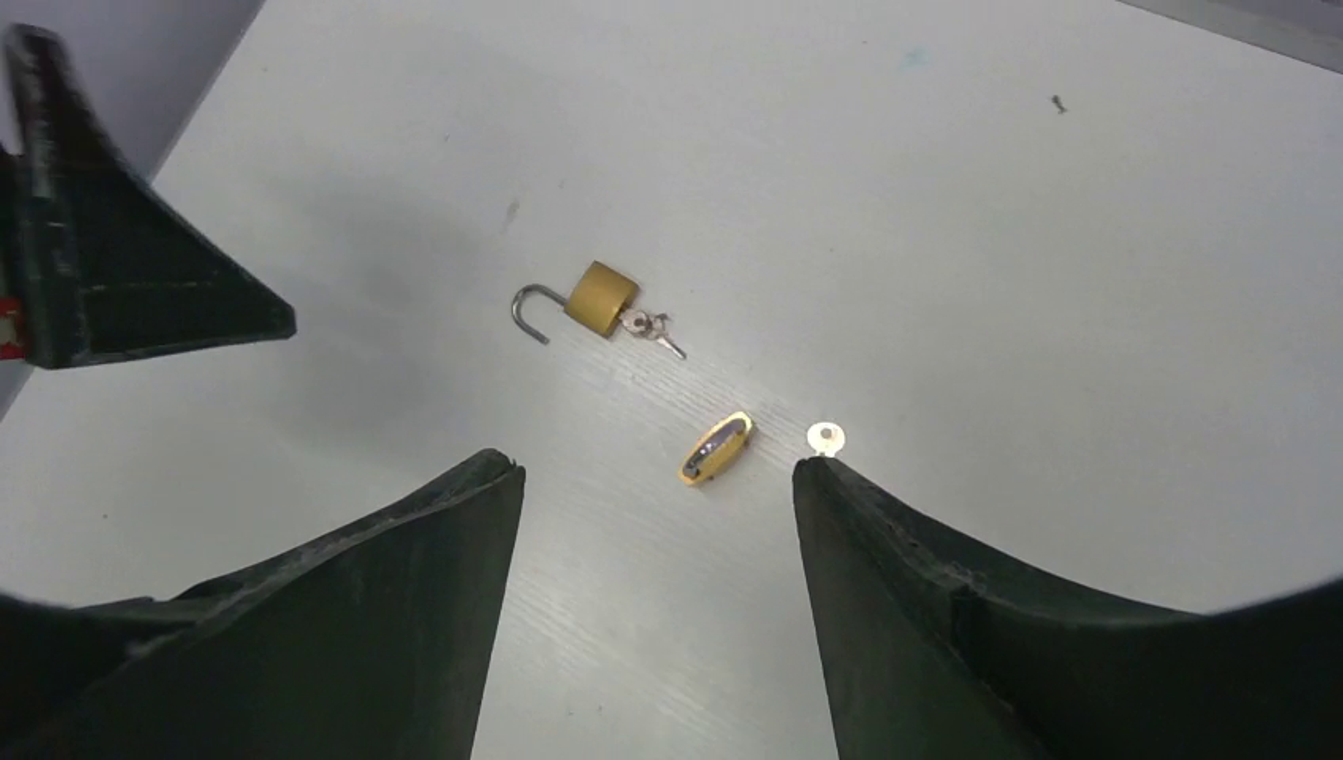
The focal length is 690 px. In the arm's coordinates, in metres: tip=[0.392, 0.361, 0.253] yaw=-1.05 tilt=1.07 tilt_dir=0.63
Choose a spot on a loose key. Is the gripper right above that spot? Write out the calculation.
Loose key: at (825, 436)
Going straight down, the gripper lands at: (740, 488)
Offset right in the picture ≈ 0.048 m
Offset up in the picture ≈ 0.029 m
Picture right, in the arm's axes = (cos(yaw), sin(yaw)) = (cos(-1.05), sin(-1.05)) = (0.498, -0.867)
Picture up, in the arm's axes = (-sin(yaw), cos(yaw)) = (0.867, 0.498)
Move = offset right × picture right + offset up × picture up = 0.048 × (0.498, -0.867) + 0.029 × (0.867, 0.498) = (0.049, -0.027) m
New position = tip + move = (0.392, 0.361) + (0.049, -0.027) = (0.441, 0.334) m
Distance to move = √(0.049² + (-0.027)²) = 0.056 m
Lined up (within 0.02 m)? 0.056 ≥ 0.02, so no
